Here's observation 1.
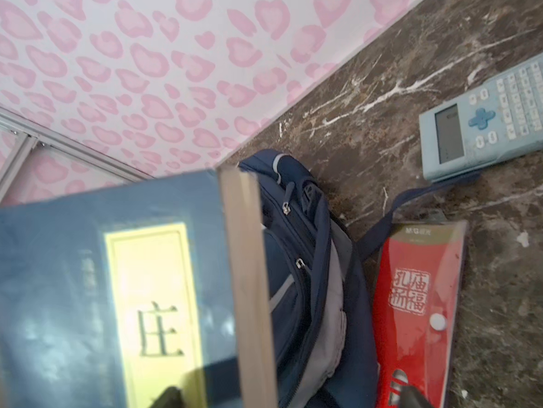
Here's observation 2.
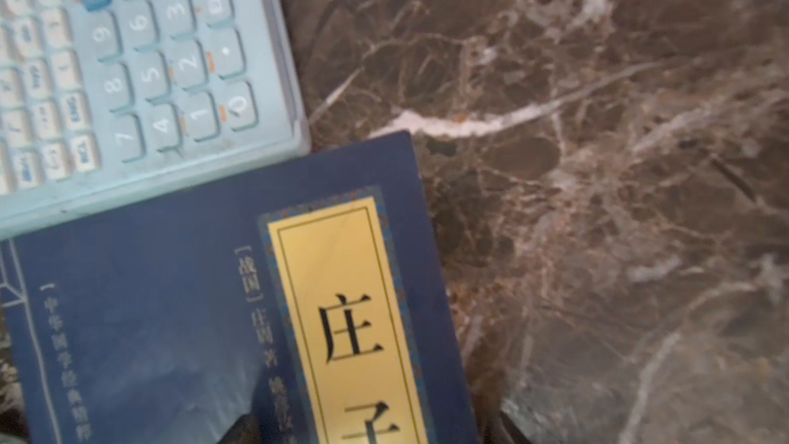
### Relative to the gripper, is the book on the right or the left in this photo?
Left

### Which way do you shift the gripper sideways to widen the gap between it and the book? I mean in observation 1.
Left

